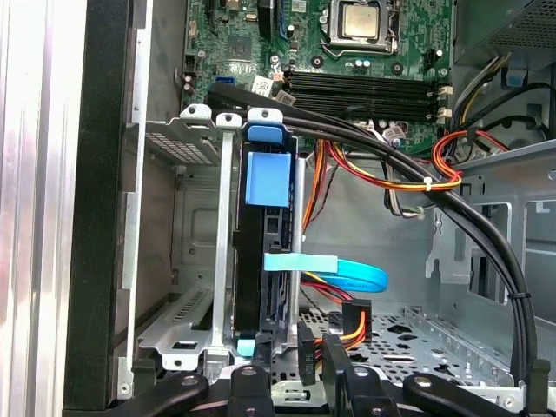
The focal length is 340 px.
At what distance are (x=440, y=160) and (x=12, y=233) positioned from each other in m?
0.39

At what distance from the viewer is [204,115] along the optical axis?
0.549 ft

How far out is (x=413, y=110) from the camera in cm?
31.4

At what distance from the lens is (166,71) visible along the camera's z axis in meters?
0.25

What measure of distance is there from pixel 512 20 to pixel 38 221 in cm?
43.6

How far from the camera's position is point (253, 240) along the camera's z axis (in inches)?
6.84

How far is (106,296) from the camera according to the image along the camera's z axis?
149mm

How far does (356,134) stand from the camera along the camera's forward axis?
0.25 metres

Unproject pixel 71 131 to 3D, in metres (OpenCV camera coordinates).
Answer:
(-0.196, -0.077, 0.323)

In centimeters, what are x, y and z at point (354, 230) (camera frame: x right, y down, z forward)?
(7.4, 1.7, 33.1)

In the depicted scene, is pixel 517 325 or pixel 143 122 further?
pixel 517 325

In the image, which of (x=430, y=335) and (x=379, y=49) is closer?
(x=430, y=335)

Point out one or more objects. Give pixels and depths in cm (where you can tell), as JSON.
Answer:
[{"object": "disk", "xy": [266, 252], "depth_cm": 17.4}, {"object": "metal drive cage", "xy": [188, 261], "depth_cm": 32.0}, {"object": "pale blue data cable", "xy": [335, 272]}]

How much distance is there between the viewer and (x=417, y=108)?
1.025 ft

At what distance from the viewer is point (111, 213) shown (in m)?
0.15

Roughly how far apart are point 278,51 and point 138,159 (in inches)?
8.25

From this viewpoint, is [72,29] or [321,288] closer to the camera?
[321,288]

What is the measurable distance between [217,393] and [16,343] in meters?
0.32
